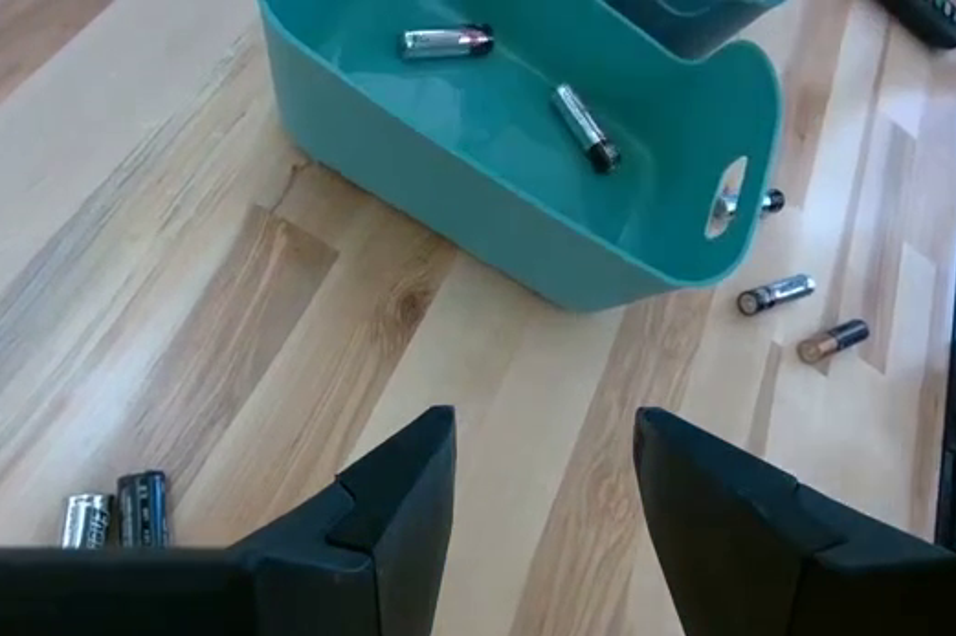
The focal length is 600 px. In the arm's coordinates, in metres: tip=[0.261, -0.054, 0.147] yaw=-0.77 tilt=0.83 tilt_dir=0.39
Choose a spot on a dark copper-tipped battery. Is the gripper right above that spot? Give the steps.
Dark copper-tipped battery: pixel (604, 156)
Where the gripper would land: (370, 520)
Offset right in the picture ≈ 0.103 m
Offset up in the picture ≈ 0.186 m
Picture right, in the arm's axes = (cos(yaw), sin(yaw)) = (cos(-0.77), sin(-0.77)) = (0.718, -0.696)
Picture up, in the arm's axes = (-sin(yaw), cos(yaw)) = (0.696, 0.718)
Move = offset right * picture right + offset up * picture up = 0.103 * (0.718, -0.696) + 0.186 * (0.696, 0.718) = (0.203, 0.062) m
Target = tip + move = (0.261, -0.054) + (0.203, 0.062) = (0.464, 0.008) m
Length of the move = sqrt(0.203^2 + 0.062^2) = 0.212 m
Lined up (within 0.02 m)? 0.212 >= 0.02, so no
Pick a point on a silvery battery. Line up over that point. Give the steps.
Silvery battery: pixel (465, 39)
Where the gripper would land: (370, 520)
Offset right in the picture ≈ 0.022 m
Offset up in the picture ≈ 0.232 m
Picture right, in the arm's axes = (cos(yaw), sin(yaw)) = (cos(-0.77), sin(-0.77)) = (0.718, -0.696)
Picture up, in the arm's axes = (-sin(yaw), cos(yaw)) = (0.696, 0.718)
Move = offset right * picture right + offset up * picture up = 0.022 * (0.718, -0.696) + 0.232 * (0.696, 0.718) = (0.177, 0.151) m
Target = tip + move = (0.261, -0.054) + (0.177, 0.151) = (0.438, 0.097) m
Length of the move = sqrt(0.177^2 + 0.151^2) = 0.233 m
Lined up already (within 0.02 m)? 0.233 >= 0.02, so no
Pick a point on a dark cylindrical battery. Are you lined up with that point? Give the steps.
Dark cylindrical battery: pixel (140, 486)
Where the gripper would land: (370, 520)
Offset right in the picture ≈ -0.082 m
Offset up in the picture ≈ 0.007 m
Picture right, in the arm's axes = (cos(yaw), sin(yaw)) = (cos(-0.77), sin(-0.77)) = (0.718, -0.696)
Picture up, in the arm's axes = (-sin(yaw), cos(yaw)) = (0.696, 0.718)
Move = offset right * picture right + offset up * picture up = -0.082 * (0.718, -0.696) + 0.007 * (0.696, 0.718) = (-0.054, 0.062) m
Target = tip + move = (0.261, -0.054) + (-0.054, 0.062) = (0.207, 0.008) m
Length of the move = sqrt((-0.054)^2 + 0.062^2) = 0.082 m
Lined up (within 0.02 m)? 0.082 >= 0.02, so no
